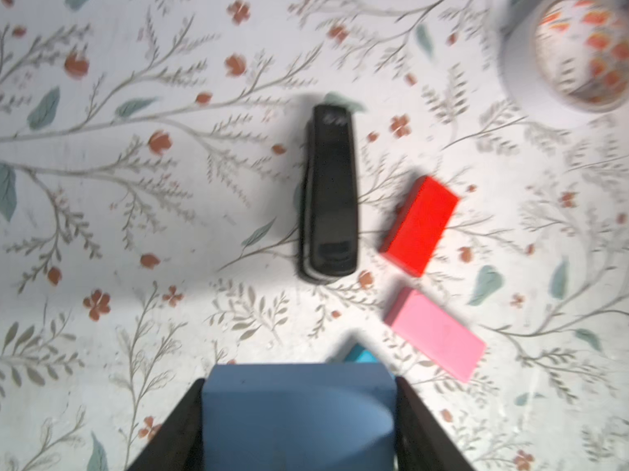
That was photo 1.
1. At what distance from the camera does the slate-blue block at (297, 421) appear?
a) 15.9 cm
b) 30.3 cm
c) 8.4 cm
c) 8.4 cm
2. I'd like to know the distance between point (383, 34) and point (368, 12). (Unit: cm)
2.0 cm.
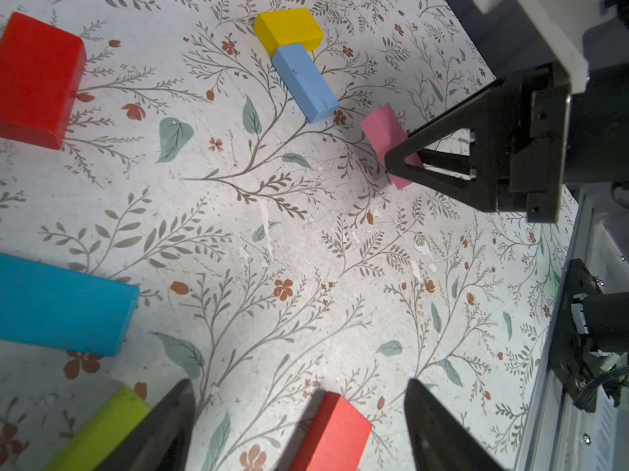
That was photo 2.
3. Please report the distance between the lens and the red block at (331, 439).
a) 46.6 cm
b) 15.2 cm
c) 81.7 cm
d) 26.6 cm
b) 15.2 cm
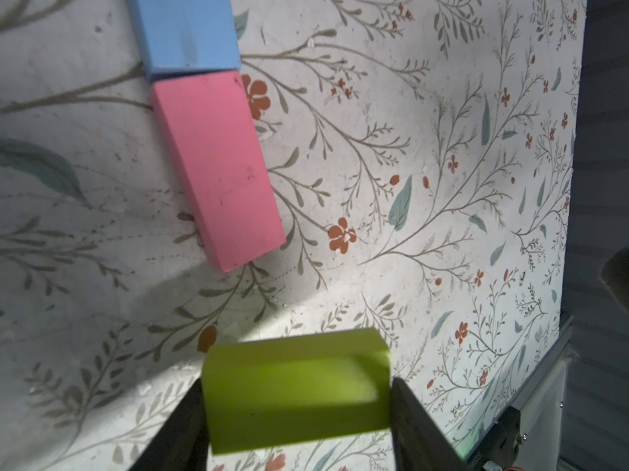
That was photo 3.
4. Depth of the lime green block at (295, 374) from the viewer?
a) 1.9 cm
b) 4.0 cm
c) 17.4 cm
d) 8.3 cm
d) 8.3 cm
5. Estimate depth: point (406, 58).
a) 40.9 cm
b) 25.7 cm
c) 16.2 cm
c) 16.2 cm
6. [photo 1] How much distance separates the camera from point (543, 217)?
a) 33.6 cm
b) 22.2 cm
b) 22.2 cm
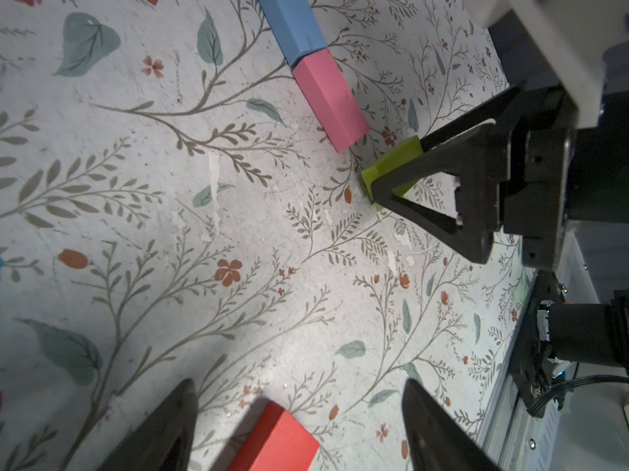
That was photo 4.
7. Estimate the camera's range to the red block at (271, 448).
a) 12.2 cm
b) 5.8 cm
a) 12.2 cm
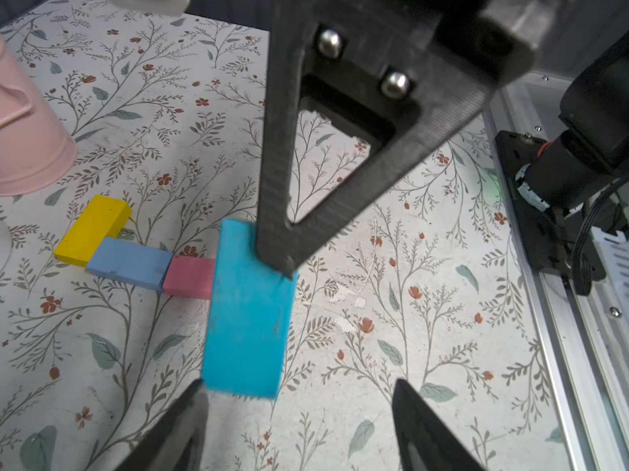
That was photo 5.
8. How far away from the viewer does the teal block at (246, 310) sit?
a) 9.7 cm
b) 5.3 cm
a) 9.7 cm
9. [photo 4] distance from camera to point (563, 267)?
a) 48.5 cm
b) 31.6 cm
a) 48.5 cm
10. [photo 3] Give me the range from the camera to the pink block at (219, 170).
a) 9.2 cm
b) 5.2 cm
a) 9.2 cm
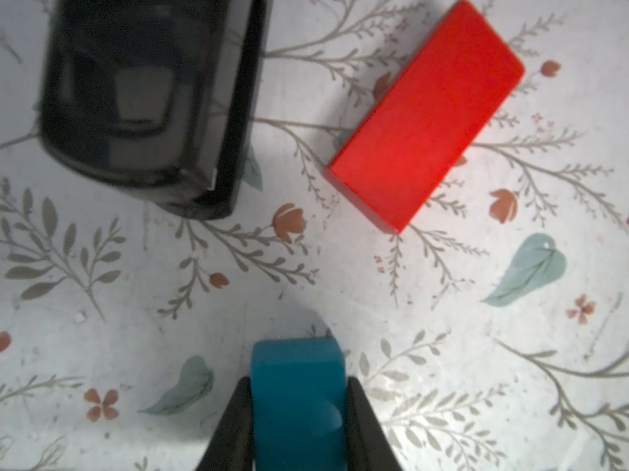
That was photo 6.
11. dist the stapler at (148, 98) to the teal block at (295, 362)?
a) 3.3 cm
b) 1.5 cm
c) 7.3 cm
c) 7.3 cm
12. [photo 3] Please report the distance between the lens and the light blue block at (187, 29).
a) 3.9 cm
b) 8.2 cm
b) 8.2 cm
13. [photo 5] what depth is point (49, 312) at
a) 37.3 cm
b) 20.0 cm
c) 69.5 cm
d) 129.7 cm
b) 20.0 cm
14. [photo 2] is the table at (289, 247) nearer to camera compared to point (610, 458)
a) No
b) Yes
b) Yes
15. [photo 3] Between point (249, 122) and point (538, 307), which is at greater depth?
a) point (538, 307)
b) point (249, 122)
a) point (538, 307)
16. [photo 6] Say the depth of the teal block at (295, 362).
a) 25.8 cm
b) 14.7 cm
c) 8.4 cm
c) 8.4 cm
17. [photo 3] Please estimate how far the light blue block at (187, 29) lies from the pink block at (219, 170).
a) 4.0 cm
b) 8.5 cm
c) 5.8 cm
a) 4.0 cm
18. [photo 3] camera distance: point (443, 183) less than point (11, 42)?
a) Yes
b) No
b) No
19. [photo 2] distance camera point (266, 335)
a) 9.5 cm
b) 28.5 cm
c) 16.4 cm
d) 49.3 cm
c) 16.4 cm
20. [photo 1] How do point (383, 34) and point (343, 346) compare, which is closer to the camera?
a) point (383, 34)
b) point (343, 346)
b) point (343, 346)
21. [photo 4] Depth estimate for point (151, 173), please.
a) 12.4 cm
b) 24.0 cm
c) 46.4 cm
a) 12.4 cm
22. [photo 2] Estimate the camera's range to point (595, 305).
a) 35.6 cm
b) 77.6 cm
a) 35.6 cm
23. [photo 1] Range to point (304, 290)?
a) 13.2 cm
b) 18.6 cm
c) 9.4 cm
b) 18.6 cm
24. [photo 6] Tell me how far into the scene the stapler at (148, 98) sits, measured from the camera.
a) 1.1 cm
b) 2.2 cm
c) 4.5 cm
c) 4.5 cm
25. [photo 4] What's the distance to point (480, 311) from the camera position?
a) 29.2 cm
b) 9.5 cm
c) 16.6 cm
a) 29.2 cm
